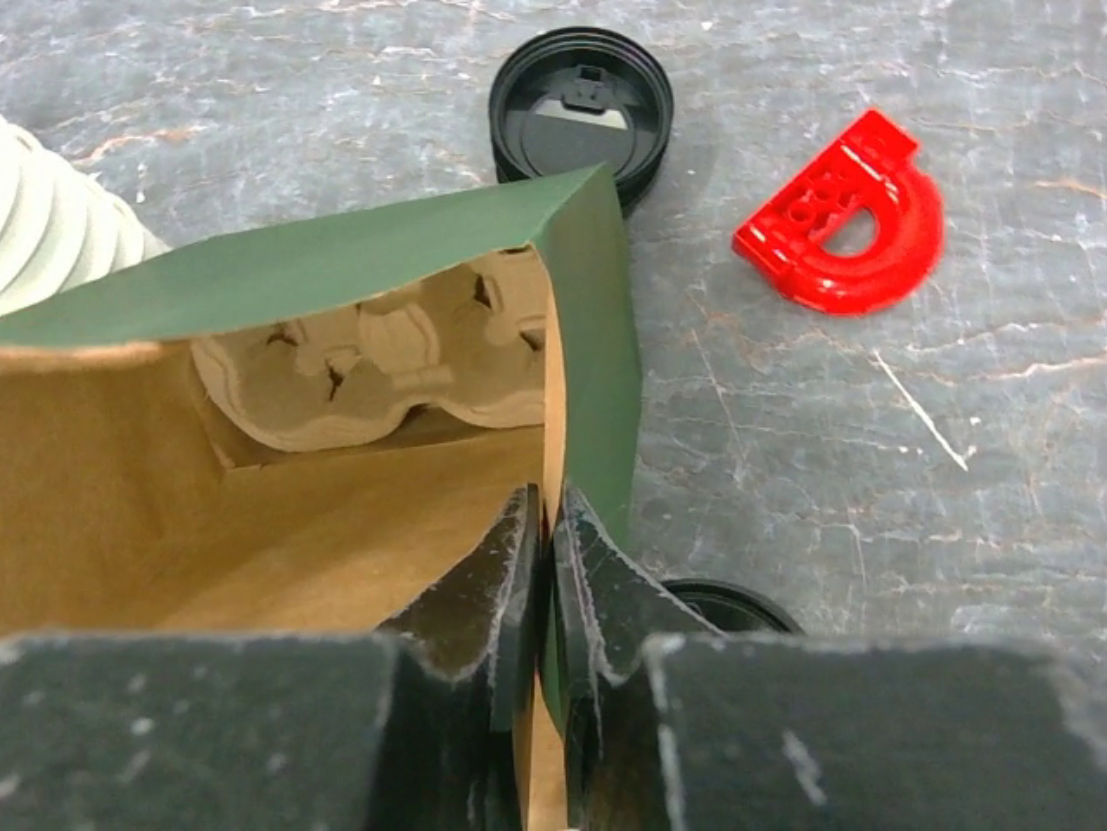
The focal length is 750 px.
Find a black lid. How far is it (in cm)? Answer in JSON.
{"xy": [580, 90], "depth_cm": 38.5}
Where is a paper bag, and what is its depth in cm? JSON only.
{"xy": [80, 483], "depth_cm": 25.1}
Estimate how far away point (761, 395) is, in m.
0.371
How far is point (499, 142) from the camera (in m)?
0.368
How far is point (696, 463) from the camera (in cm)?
37.0
